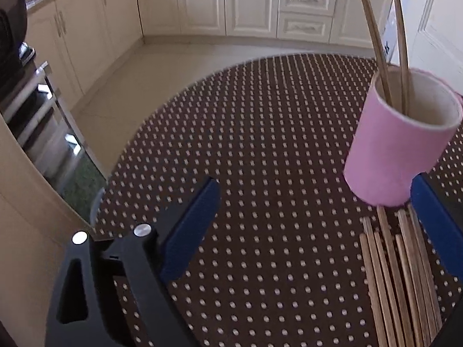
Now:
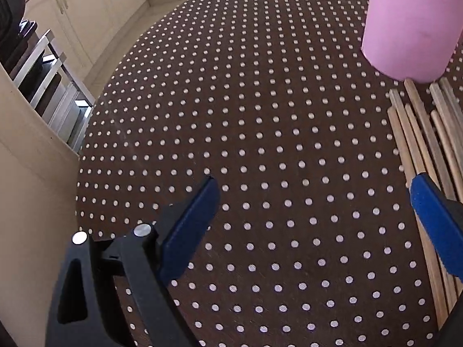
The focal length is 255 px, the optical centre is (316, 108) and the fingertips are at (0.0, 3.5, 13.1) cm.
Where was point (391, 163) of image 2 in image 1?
[358, 277]
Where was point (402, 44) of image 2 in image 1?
[377, 183]
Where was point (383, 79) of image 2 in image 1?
[359, 205]
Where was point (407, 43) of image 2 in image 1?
[382, 185]
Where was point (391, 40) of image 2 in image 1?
[368, 179]
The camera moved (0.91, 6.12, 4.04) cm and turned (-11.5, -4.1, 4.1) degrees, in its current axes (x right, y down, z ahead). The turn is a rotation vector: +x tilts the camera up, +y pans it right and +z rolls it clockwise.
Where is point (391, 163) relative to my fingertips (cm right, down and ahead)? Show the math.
Match in image 1: (358, 277)
Lens distortion: too large to triangulate
Depth: about 14.3 cm
Right of the camera: about 4.4 cm
Down from the camera: about 3.2 cm
From the fingertips = (right, down, depth) - fingertips = (4.4, 3.2, 14.3) - (0.0, 3.5, 13.1) = (4.4, -0.3, 1.2) cm
Would closing now pinch that exact spot? maybe
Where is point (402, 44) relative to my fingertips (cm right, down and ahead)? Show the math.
Match in image 1: (377, 183)
Lens distortion: too large to triangulate
Depth: about 16.5 cm
Right of the camera: about 5.9 cm
Down from the camera: about -4.4 cm
From the fingertips = (right, down, depth) - fingertips = (5.9, -4.4, 16.5) - (0.0, 3.5, 13.1) = (5.9, -7.9, 3.4) cm
Would closing now pinch that exact spot? no
